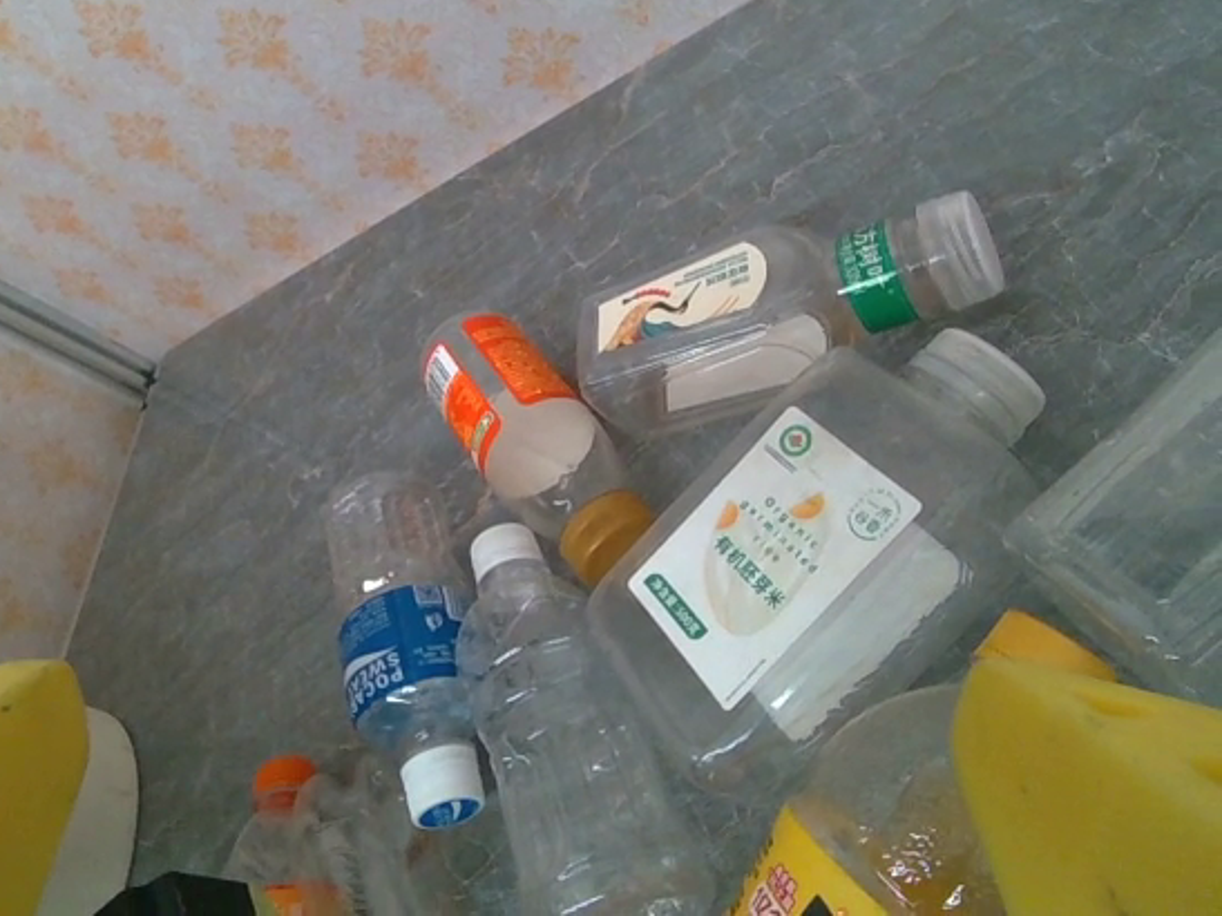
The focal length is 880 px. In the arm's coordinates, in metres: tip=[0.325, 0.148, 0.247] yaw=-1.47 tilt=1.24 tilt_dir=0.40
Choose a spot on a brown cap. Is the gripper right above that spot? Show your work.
Brown cap: pixel (604, 530)
Spot straight below the gripper: (1081, 914)
Offset right in the image ≈ -0.114 m
Offset up in the image ≈ 0.135 m
Image right, in the arm's axes = (cos(yaw), sin(yaw)) = (cos(-1.47), sin(-1.47)) = (0.101, -0.995)
Image up, in the arm's axes = (-sin(yaw), cos(yaw)) = (0.995, 0.101)
Move = offset right × image right + offset up × image up = -0.114 × (0.101, -0.995) + 0.135 × (0.995, 0.101) = (0.123, 0.127) m
New position = tip + move = (0.325, 0.148) + (0.123, 0.127) = (0.448, 0.275) m
Length of the move = √(0.123² + 0.127²) = 0.177 m
Lined up (within 0.02 m)? 0.177 ≥ 0.02, so no
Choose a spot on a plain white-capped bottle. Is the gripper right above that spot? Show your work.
Plain white-capped bottle: pixel (693, 340)
Spot straight below the gripper: (1081, 914)
Offset right in the image ≈ -0.055 m
Offset up in the image ≈ 0.192 m
Image right, in the arm's axes = (cos(yaw), sin(yaw)) = (cos(-1.47), sin(-1.47)) = (0.101, -0.995)
Image up, in the arm's axes = (-sin(yaw), cos(yaw)) = (0.995, 0.101)
Move = offset right × image right + offset up × image up = -0.055 × (0.101, -0.995) + 0.192 × (0.995, 0.101) = (0.185, 0.074) m
New position = tip + move = (0.325, 0.148) + (0.185, 0.074) = (0.510, 0.222) m
Length of the move = √(0.185² + 0.074²) = 0.199 m
Lined up (within 0.02 m)? 0.199 ≥ 0.02, so no
